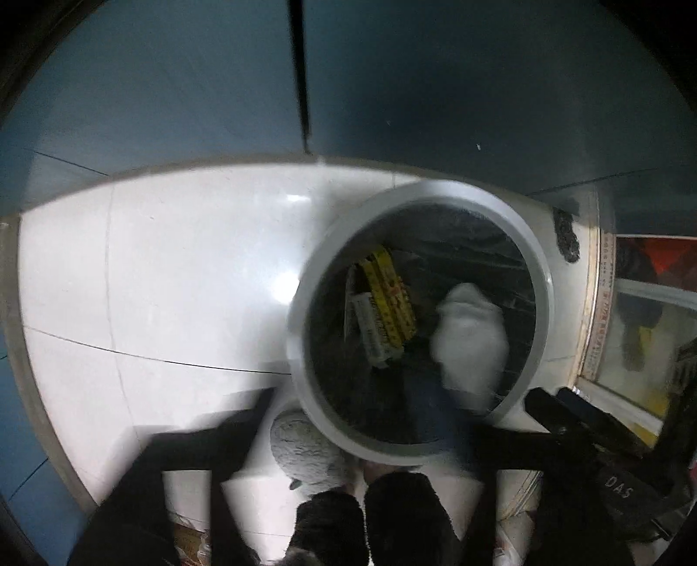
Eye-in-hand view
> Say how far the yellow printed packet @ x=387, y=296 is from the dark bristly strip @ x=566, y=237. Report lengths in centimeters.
Roughly 50.0 centimetres.
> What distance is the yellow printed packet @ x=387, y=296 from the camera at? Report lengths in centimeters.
Around 37.1 centimetres.
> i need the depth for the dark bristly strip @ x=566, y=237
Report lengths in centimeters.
47.3 centimetres or so.
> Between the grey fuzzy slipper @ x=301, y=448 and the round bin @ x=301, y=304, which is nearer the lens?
Going with the round bin.
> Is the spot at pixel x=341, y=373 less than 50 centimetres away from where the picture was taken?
Yes
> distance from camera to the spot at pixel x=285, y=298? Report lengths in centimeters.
About 44.5 centimetres.
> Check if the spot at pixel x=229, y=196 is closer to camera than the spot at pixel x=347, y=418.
No
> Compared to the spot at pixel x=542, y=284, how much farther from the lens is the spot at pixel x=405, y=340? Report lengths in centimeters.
Something like 17.6 centimetres.
